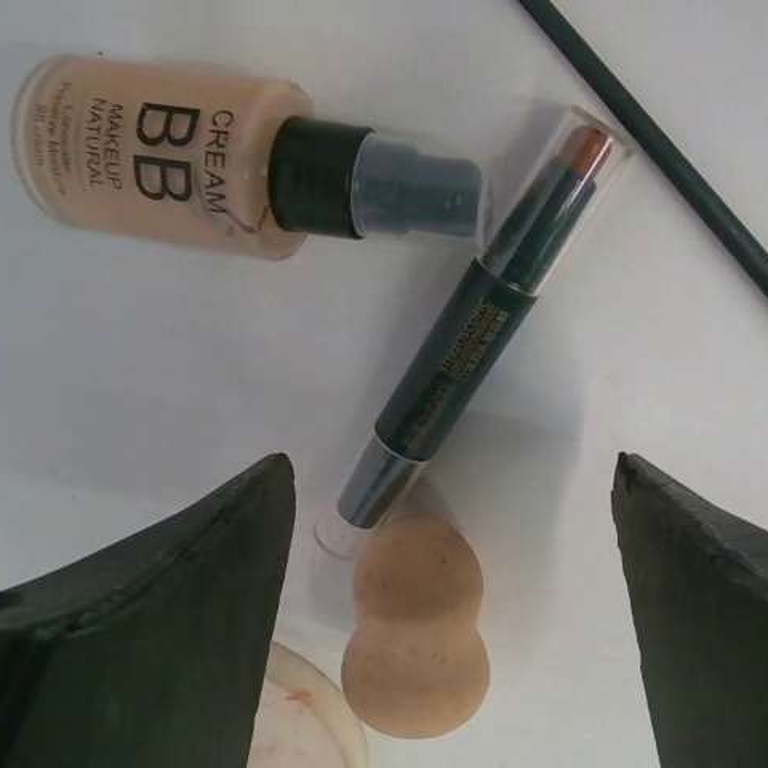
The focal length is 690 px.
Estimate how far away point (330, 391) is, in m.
0.18
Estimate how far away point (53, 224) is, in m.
0.18
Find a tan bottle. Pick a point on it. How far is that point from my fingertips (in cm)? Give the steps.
Where the fingertips would meet: at (452, 468), depth ≈ 14.9 cm
Tan bottle: at (184, 156), depth ≈ 12.9 cm
Forward = object depth − fingertip depth = 12.9 − 14.9 = -2.0 cm
Right of the fingertips ≈ -5.0 cm
Down from the fingertips ≈ -6.1 cm
Straight-line distance = √(forward² + right² + down²) = √((-2.0)² + (-5.0)² + (-6.1)²) = 8.1 cm
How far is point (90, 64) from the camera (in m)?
0.14
